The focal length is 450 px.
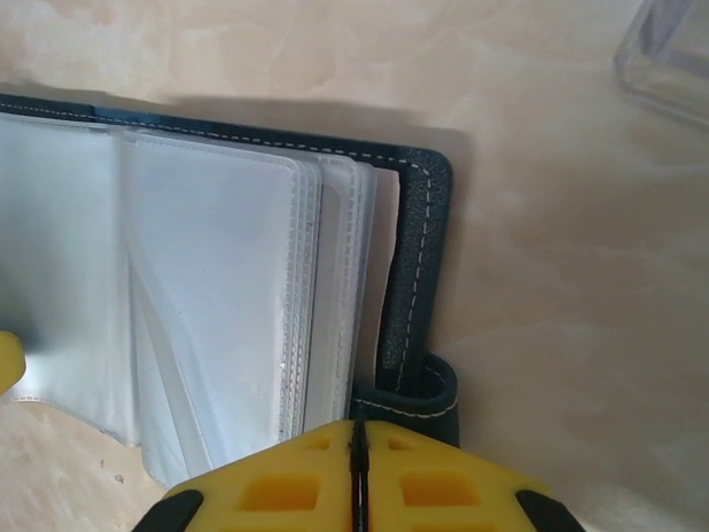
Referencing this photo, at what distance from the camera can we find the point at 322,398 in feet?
0.30

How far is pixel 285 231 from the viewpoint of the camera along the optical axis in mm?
87

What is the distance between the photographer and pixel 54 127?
11.8cm

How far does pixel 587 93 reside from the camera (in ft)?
0.24

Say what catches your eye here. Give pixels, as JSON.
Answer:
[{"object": "clear plastic box", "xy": [679, 51]}]

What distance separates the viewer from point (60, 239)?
125 mm

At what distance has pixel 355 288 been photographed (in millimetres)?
85

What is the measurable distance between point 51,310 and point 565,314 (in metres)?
0.14

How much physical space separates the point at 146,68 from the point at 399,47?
2.80 inches

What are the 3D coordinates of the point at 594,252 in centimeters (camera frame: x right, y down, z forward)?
(4.1, -0.2, 7.7)

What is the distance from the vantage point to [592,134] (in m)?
0.07

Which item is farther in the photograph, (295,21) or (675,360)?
(295,21)

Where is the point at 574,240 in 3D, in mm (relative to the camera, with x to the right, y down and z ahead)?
(38, -4, 78)

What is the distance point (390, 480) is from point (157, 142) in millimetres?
86

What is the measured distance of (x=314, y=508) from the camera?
0.196 feet

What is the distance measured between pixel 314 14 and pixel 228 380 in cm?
8.1

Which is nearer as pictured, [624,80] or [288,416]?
[624,80]

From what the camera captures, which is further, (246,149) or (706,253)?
(246,149)
